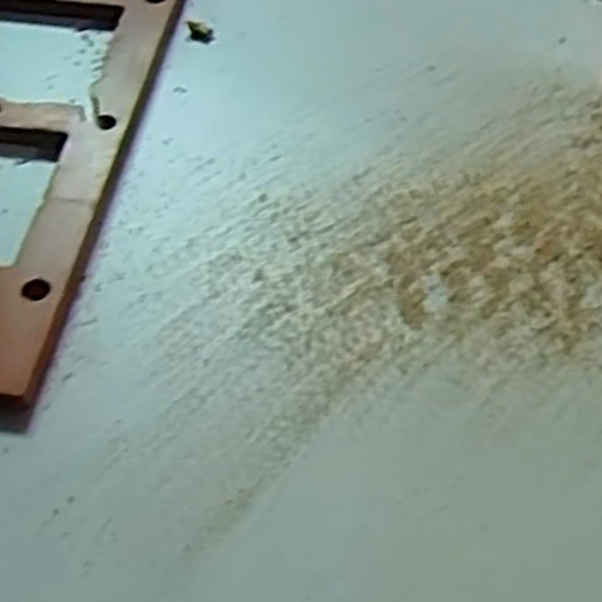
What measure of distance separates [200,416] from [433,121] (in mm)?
166

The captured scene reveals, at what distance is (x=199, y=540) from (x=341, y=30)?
0.822 feet

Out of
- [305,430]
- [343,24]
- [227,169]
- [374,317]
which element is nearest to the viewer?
[305,430]

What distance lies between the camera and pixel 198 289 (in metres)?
0.326

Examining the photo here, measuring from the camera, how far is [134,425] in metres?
0.291

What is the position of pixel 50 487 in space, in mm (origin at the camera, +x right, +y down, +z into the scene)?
(-74, 55, 276)

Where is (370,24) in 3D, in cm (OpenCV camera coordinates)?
(3.1, -12.4, 42.7)

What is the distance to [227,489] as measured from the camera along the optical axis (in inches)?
10.92

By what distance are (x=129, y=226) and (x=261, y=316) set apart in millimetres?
64

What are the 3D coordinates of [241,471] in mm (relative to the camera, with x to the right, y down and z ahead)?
(-18, 51, 282)

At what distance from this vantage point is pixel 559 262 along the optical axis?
1.110 feet

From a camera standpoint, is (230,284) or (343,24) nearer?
(230,284)

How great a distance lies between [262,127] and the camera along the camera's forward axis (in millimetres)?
382

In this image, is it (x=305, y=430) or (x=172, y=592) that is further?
(x=305, y=430)

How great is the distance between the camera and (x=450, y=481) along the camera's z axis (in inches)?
11.00

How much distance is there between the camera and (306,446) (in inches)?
11.31

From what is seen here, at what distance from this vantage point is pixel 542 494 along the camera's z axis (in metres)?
0.276

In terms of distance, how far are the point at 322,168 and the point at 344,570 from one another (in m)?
0.165

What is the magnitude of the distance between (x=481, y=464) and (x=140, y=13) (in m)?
0.255

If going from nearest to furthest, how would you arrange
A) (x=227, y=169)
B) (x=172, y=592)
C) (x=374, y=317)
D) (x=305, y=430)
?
1. (x=172, y=592)
2. (x=305, y=430)
3. (x=374, y=317)
4. (x=227, y=169)

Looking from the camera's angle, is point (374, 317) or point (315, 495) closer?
point (315, 495)

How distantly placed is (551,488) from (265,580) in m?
0.089

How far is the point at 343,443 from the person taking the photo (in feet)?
0.946
